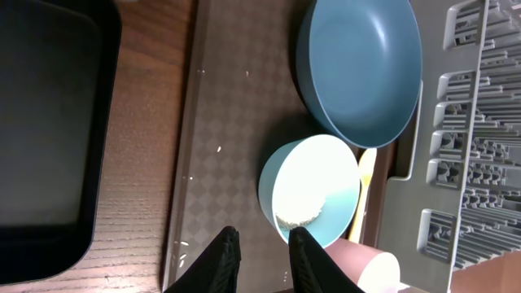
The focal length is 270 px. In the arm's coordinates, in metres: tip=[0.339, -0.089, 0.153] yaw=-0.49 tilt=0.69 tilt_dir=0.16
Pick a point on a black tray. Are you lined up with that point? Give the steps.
Black tray: pixel (60, 33)
Going straight down, the gripper lands at: (158, 175)
Error right in the picture ≈ -0.066 m
Error up in the picture ≈ 0.107 m
Picture right, in the arm's axes = (cos(yaw), sin(yaw)) = (cos(-0.49), sin(-0.49)) = (0.882, -0.471)
Picture up, in the arm's axes = (-sin(yaw), cos(yaw)) = (0.471, 0.882)
Move = error right · picture right + error up · picture up = -0.066 · (0.882, -0.471) + 0.107 · (0.471, 0.882) = (-0.008, 0.125) m
New position = tip + move = (0.339, -0.089) + (-0.008, 0.125) = (0.331, 0.036) m
Distance to move = √((-0.008)² + 0.125²) = 0.125 m
Lined up (within 0.02 m)? 0.125 ≥ 0.02, so no
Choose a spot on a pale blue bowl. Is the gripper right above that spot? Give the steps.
Pale blue bowl: pixel (317, 158)
Going straight down, the gripper lands at: (158, 175)
Error right in the picture ≈ 0.161 m
Error up in the picture ≈ 0.010 m
Picture right, in the arm's axes = (cos(yaw), sin(yaw)) = (cos(-0.49), sin(-0.49)) = (0.882, -0.471)
Picture up, in the arm's axes = (-sin(yaw), cos(yaw)) = (0.471, 0.882)
Move = error right · picture right + error up · picture up = 0.161 · (0.882, -0.471) + 0.010 · (0.471, 0.882) = (0.147, -0.067) m
New position = tip + move = (0.339, -0.089) + (0.147, -0.067) = (0.486, -0.156) m
Distance to move = √(0.147² + (-0.067)²) = 0.162 m
Lined up (within 0.02 m)? 0.162 ≥ 0.02, so no
